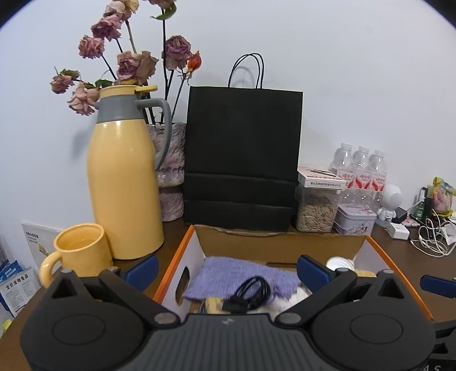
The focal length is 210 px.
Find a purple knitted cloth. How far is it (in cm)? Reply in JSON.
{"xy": [228, 274], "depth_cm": 27.3}
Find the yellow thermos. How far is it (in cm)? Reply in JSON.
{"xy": [125, 183], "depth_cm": 32.1}
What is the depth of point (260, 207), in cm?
48.7
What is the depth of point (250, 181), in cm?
47.2
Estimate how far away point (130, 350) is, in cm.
4.2
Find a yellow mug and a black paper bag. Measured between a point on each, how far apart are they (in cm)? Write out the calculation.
Yellow mug: at (80, 254), depth: about 25.3 cm
Black paper bag: at (242, 160), depth: about 46.0 cm
Difference across the image: about 30.5 cm
Depth difference = 46.0 - 25.3 = 20.7 cm
Total distance = sqrt(difference across the image^2 + depth difference^2) = sqrt(30.5^2 + 20.7^2) = 36.9 cm
